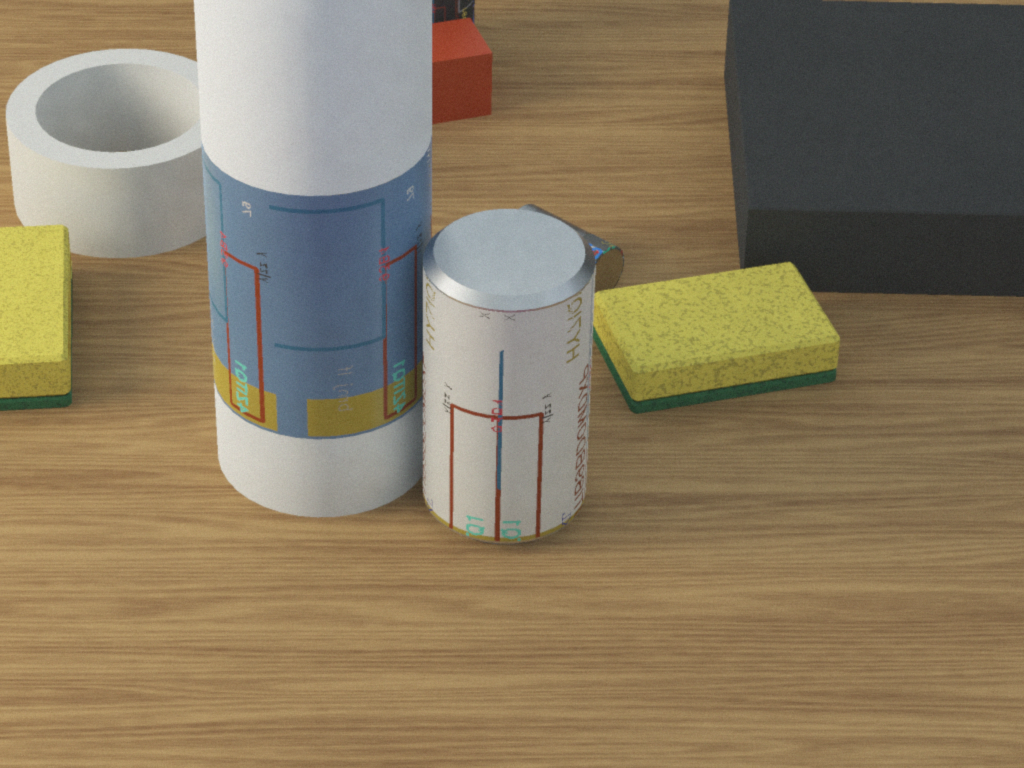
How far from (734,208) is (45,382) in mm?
338

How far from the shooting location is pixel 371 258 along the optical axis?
1125mm

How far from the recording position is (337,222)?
1110mm

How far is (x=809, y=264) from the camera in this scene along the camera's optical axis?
4.316 ft

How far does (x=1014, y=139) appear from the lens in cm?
134.6

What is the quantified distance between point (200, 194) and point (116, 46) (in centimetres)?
17.8

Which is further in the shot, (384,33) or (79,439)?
(79,439)

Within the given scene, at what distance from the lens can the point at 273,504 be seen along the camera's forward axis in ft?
3.925

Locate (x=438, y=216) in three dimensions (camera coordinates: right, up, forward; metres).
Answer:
(-0.034, 0.077, 1.368)

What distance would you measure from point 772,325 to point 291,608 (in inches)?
9.95

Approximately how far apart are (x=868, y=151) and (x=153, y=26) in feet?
1.267

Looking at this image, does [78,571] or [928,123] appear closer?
[78,571]

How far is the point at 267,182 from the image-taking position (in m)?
1.101

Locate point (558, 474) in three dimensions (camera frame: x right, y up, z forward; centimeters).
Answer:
(1.8, -3.6, 116.6)

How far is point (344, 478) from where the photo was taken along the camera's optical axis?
1.184 meters

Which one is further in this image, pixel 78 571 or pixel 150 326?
pixel 150 326

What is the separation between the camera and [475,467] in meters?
1.157
